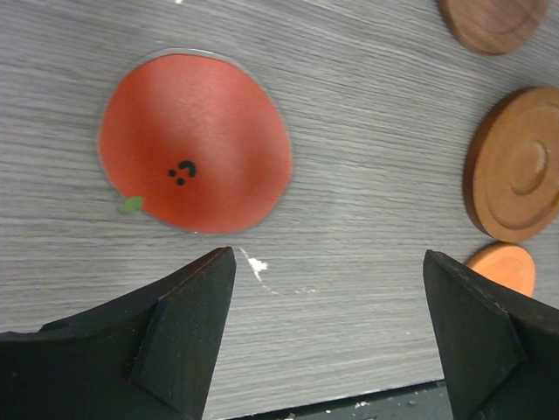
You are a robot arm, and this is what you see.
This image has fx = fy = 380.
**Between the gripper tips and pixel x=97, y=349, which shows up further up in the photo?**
the gripper tips

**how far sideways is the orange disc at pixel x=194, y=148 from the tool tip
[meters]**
left: 0.060

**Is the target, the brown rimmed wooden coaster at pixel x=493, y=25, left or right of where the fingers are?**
right

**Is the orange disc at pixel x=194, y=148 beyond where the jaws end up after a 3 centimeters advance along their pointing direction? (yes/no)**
yes

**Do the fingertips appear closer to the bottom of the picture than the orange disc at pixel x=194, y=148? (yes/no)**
yes

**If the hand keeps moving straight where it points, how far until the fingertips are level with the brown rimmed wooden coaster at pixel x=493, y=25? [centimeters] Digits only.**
14.0

